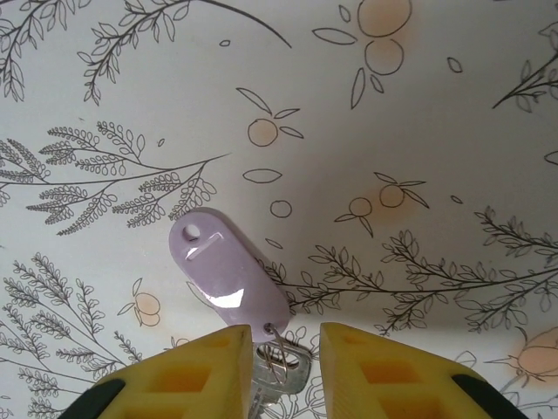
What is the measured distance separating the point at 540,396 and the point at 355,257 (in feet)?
0.233

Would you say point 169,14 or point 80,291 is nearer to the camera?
point 169,14

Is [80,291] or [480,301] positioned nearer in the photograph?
[480,301]

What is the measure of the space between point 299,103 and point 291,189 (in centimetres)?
2.4

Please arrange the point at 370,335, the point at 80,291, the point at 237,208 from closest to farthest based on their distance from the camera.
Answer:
the point at 370,335 < the point at 237,208 < the point at 80,291

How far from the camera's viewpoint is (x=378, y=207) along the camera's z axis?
0.315ft

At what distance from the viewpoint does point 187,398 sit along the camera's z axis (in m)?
0.058

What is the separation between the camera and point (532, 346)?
0.325 feet

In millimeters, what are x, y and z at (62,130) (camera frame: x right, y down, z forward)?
(-70, -25, 107)

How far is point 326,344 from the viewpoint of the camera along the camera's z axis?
0.083 m

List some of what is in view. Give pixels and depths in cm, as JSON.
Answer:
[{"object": "key", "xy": [296, 370], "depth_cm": 11.6}]

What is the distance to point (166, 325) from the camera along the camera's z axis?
0.397 feet

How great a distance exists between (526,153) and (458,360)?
2.54 inches

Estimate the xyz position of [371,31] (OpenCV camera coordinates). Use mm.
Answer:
(23, -44, 84)

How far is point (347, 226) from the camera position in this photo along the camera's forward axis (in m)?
0.099

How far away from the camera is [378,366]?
0.071 m

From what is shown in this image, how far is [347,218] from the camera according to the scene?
0.323 feet

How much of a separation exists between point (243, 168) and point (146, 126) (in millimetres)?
32
